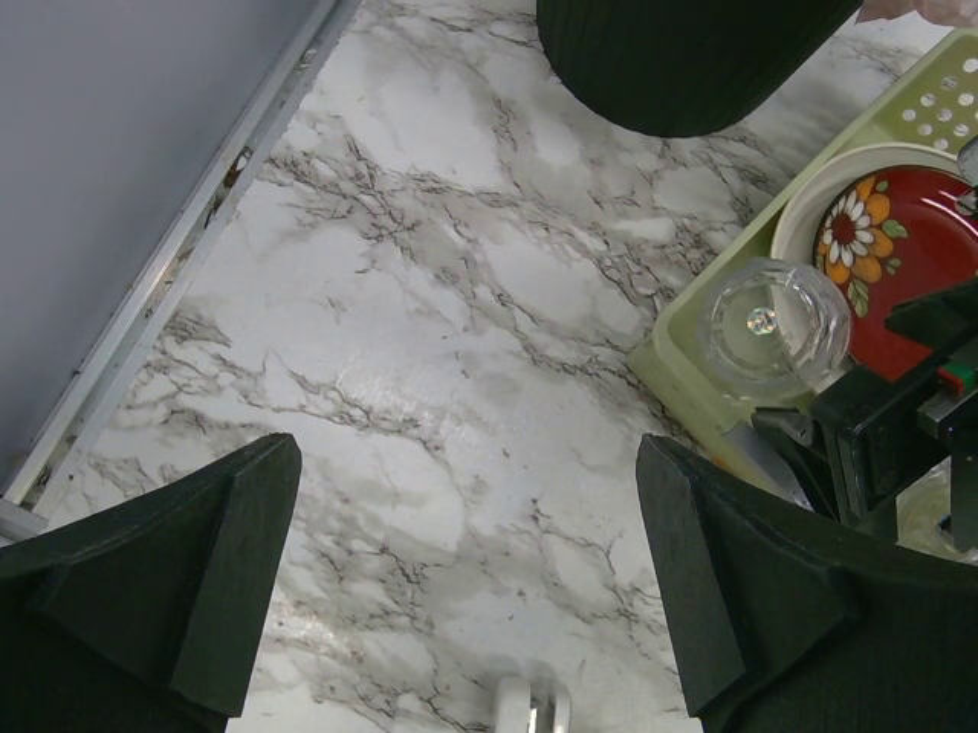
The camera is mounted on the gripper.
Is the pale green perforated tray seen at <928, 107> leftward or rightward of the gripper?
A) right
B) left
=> A
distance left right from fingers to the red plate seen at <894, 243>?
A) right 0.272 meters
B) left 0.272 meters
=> A
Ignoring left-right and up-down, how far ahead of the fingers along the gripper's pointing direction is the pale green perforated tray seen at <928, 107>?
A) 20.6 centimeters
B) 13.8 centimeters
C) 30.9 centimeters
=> C
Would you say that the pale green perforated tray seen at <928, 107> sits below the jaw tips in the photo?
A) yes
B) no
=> B
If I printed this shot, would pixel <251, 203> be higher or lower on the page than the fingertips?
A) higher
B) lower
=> A
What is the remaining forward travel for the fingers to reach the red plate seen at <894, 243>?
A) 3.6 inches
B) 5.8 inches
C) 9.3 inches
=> C
